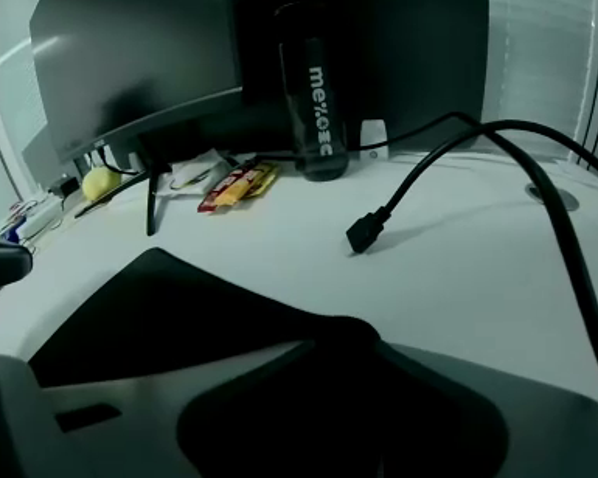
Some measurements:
Can you see the black bottle? Reply YES or NO.
Answer:
YES
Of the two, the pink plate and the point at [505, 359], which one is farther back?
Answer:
This photo doesn't show any pink plate.
Quick one: depth of the point at [230, 173]?
Answer:
13.0 inches
Compute the depth of the point at [309, 106] in camera coordinates.
Answer:
9.2 inches
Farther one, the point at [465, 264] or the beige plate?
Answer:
I can't see the beige plate here.
